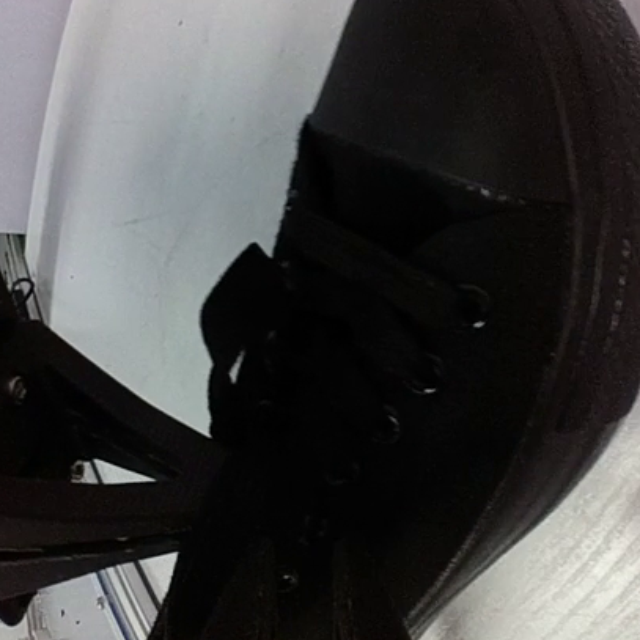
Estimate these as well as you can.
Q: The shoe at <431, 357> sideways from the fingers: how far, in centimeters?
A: 2.0 centimetres to the right
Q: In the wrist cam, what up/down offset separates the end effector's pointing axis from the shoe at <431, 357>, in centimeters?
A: 3.3 centimetres up
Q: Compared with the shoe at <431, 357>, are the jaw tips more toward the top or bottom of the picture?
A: bottom
